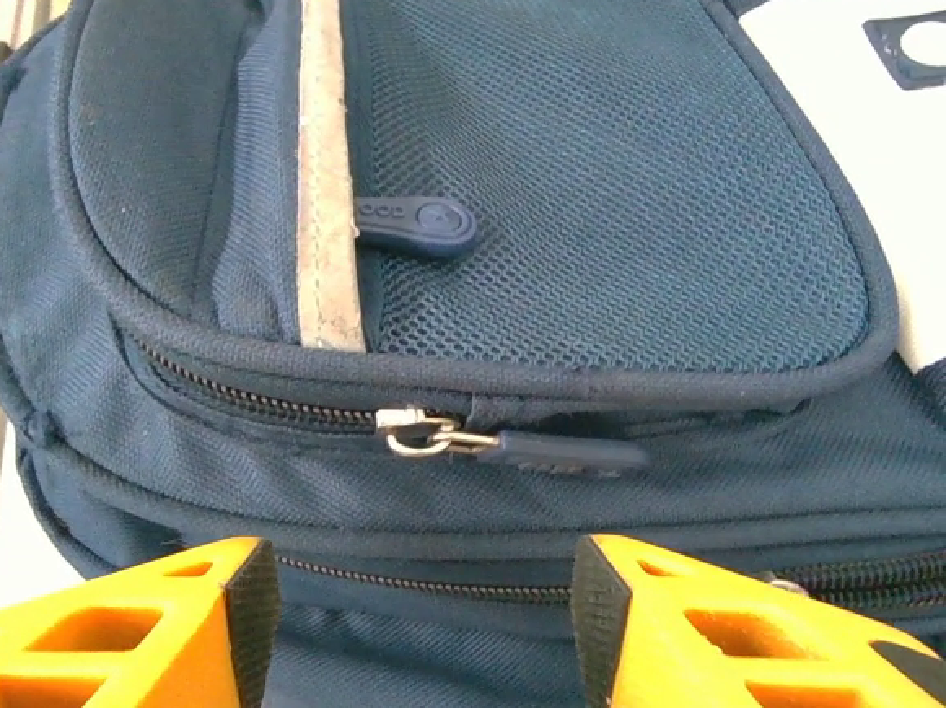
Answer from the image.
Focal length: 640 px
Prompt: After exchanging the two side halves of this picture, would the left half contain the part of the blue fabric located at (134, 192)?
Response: No

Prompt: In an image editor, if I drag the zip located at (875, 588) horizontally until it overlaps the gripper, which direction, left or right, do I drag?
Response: Left

